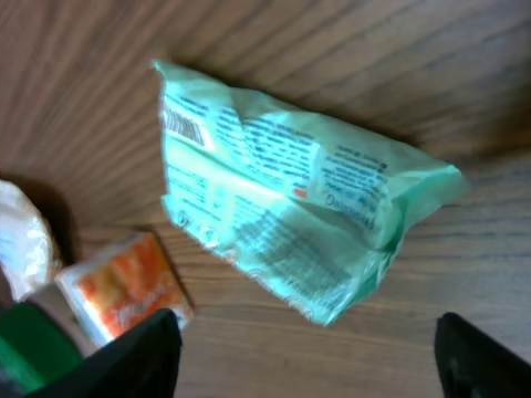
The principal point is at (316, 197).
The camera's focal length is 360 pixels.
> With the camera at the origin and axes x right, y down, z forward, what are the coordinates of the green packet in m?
-0.005, -0.001, 0.126
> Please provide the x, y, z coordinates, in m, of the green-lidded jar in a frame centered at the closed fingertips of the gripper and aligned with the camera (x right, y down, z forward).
-0.162, 0.052, 0.109
